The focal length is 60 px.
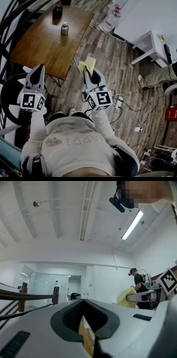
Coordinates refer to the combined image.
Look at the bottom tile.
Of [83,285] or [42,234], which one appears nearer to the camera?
[42,234]

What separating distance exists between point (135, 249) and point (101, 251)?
220.3 centimetres

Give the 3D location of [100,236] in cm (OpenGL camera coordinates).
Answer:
(59.2, 162.8, -254.5)

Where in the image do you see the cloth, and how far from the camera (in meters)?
(122, 300), 0.197 meters

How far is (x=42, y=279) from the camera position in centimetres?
327.8

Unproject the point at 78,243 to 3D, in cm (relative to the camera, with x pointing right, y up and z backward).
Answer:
(-48.2, 127.1, -254.3)

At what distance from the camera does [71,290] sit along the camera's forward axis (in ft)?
18.757

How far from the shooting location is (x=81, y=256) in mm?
2256

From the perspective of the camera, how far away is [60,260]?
199.1 centimetres

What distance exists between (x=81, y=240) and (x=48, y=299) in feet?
13.365

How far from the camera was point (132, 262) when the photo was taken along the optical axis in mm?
2886

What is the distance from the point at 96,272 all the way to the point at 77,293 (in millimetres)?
4857

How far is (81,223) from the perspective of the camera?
72.01 inches

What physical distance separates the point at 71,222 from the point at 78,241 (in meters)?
0.945

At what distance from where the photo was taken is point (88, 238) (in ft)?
8.137

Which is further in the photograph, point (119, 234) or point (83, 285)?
point (83, 285)

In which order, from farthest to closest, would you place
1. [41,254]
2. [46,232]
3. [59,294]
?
[59,294], [46,232], [41,254]

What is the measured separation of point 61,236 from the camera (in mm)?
2529
